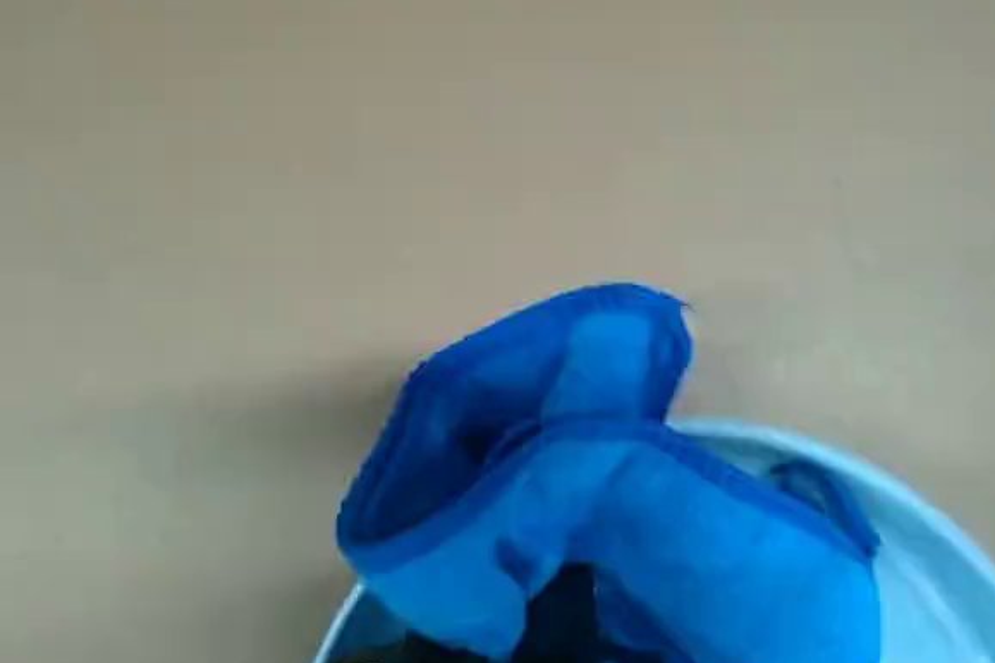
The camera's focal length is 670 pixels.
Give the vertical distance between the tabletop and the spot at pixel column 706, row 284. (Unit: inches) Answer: It's 0.0 inches up.
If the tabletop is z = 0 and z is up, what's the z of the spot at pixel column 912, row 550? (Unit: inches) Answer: Its height is 0.6 inches.
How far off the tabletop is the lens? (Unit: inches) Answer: The camera is at 7.5 inches.
